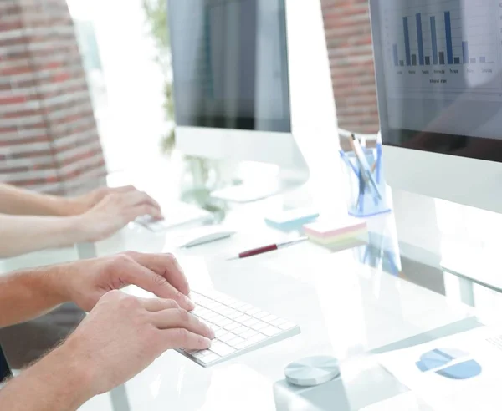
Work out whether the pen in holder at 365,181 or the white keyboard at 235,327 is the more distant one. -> the pen in holder
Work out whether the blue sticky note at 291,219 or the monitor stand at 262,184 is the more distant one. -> the monitor stand
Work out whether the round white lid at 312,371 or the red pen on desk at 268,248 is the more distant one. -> the red pen on desk
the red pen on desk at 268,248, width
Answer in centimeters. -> 1.1 centimeters
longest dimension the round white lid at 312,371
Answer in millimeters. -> 66 millimeters
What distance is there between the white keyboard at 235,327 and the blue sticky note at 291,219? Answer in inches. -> 19.7 inches
